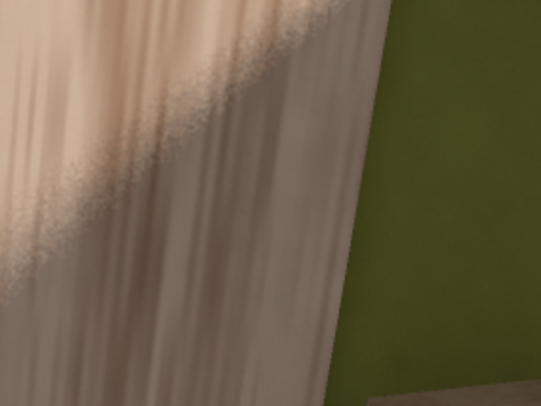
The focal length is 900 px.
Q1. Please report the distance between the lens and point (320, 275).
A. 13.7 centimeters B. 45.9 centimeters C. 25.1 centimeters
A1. A

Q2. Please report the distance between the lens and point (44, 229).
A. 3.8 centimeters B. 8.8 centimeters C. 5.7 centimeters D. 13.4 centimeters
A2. D

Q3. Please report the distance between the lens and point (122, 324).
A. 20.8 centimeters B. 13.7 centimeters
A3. B

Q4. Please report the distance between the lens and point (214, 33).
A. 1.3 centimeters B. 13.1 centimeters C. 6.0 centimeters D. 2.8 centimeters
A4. B

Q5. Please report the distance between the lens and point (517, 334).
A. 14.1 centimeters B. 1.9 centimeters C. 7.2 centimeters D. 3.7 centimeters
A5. A

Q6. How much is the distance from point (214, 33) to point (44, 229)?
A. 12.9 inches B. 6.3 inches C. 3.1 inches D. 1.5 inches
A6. D

